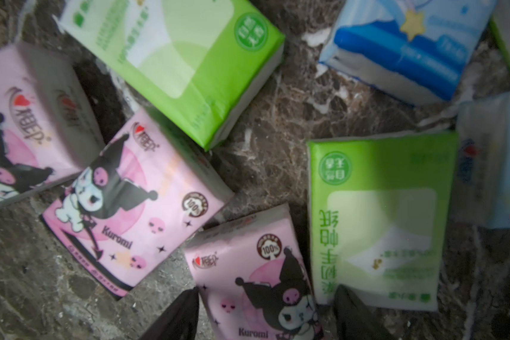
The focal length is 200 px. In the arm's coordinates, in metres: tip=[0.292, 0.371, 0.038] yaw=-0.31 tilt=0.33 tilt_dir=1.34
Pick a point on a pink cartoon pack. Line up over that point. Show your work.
Pink cartoon pack: pixel (243, 308)
Going straight down, the gripper lands at: (265, 296)
Offset right in the picture ≈ -0.010 m
Offset up in the picture ≈ -0.003 m
Picture right, in the arm's axes = (cos(yaw), sin(yaw)) = (cos(-0.31), sin(-0.31)) = (0.952, -0.305)
Picture up, in the arm's axes = (-sin(yaw), cos(yaw)) = (0.305, 0.952)
Move = offset right * picture right + offset up * picture up = -0.010 * (0.952, -0.305) + (-0.003) * (0.305, 0.952) = (-0.010, 0.000) m
Target = tip + move = (0.292, 0.371) + (-0.010, 0.000) = (0.282, 0.371) m
Distance to move = sqrt((-0.010)^2 + 0.000^2) = 0.010 m
Lined up before the move (within 0.02 m)? 0.010 < 0.02, so yes
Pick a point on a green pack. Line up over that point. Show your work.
Green pack: pixel (373, 222)
Going straight down, the gripper lands at: (265, 296)
Offset right in the picture ≈ 0.044 m
Offset up in the picture ≈ 0.037 m
Picture right, in the arm's axes = (cos(yaw), sin(yaw)) = (cos(-0.31), sin(-0.31)) = (0.952, -0.305)
Picture up, in the arm's axes = (-sin(yaw), cos(yaw)) = (0.305, 0.952)
Move = offset right * picture right + offset up * picture up = 0.044 * (0.952, -0.305) + 0.037 * (0.305, 0.952) = (0.053, 0.022) m
Target = tip + move = (0.292, 0.371) + (0.053, 0.022) = (0.345, 0.393) m
Distance to move = sqrt(0.053^2 + 0.022^2) = 0.057 m
Lined up before the move (within 0.02 m)? 0.057 >= 0.02, so no
